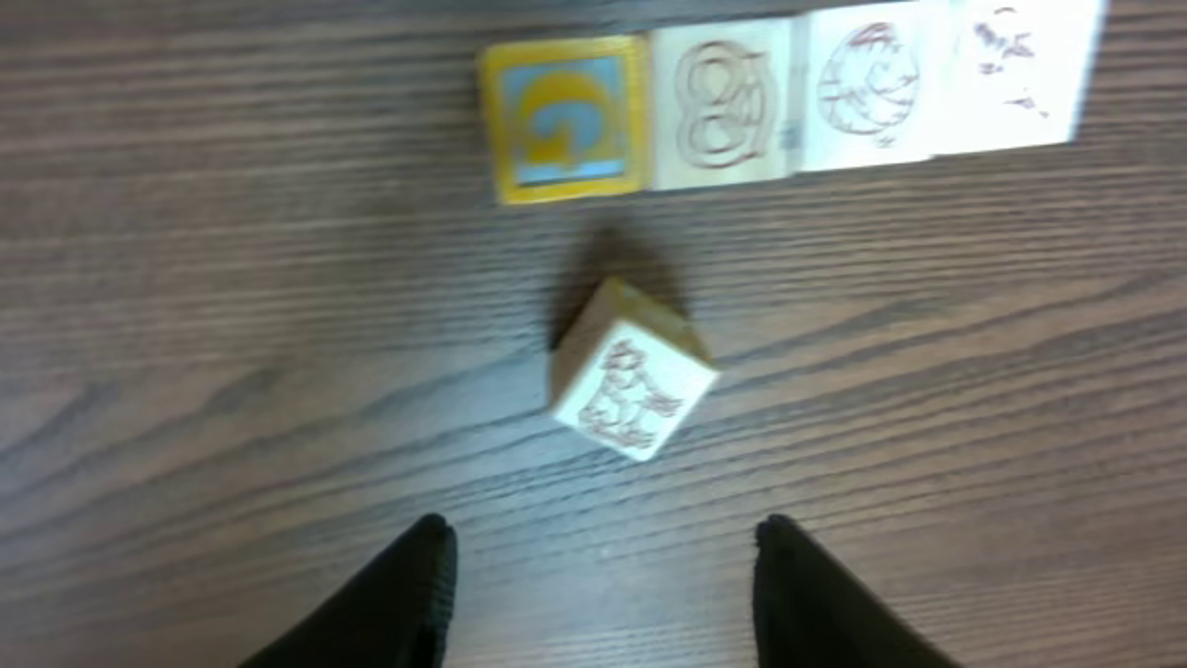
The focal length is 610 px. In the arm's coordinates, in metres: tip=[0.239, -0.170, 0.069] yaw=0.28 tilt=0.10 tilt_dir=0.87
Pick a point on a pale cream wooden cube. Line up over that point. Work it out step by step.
Pale cream wooden cube: pixel (633, 379)
Going straight down, the gripper lands at: (574, 395)
Offset right in the image ≈ 0.013 m
Offset up in the image ≈ 0.005 m
Image right, in the arm's axes = (cos(yaw), sin(yaw)) = (cos(0.28), sin(0.28)) = (0.961, 0.276)
Image up, in the arm's axes = (-sin(yaw), cos(yaw)) = (-0.276, 0.961)
Move = offset right × image right + offset up × image up = 0.013 × (0.961, 0.276) + 0.005 × (-0.276, 0.961) = (0.011, 0.008) m
New position = tip + move = (0.239, -0.170) + (0.011, 0.008) = (0.250, -0.162) m
Length of the move = √(0.011² + 0.008²) = 0.014 m
Lined up to begin with (within 0.02 m)? 0.014 < 0.02, so yes
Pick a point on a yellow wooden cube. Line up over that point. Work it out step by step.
Yellow wooden cube: pixel (562, 84)
Going straight down, the gripper lands at: (574, 395)
Offset right in the image ≈ -0.002 m
Offset up in the image ≈ 0.068 m
Image right, in the arm's axes = (cos(yaw), sin(yaw)) = (cos(0.28), sin(0.28)) = (0.961, 0.276)
Image up, in the arm's axes = (-sin(yaw), cos(yaw)) = (-0.276, 0.961)
Move = offset right × image right + offset up × image up = -0.002 × (0.961, 0.276) + 0.068 × (-0.276, 0.961) = (-0.021, 0.065) m
New position = tip + move = (0.239, -0.170) + (-0.021, 0.065) = (0.218, -0.105) m
Length of the move = √((-0.021)² + 0.065²) = 0.068 m
Lined up to begin with (within 0.02 m)? 0.068 ≥ 0.02, so no
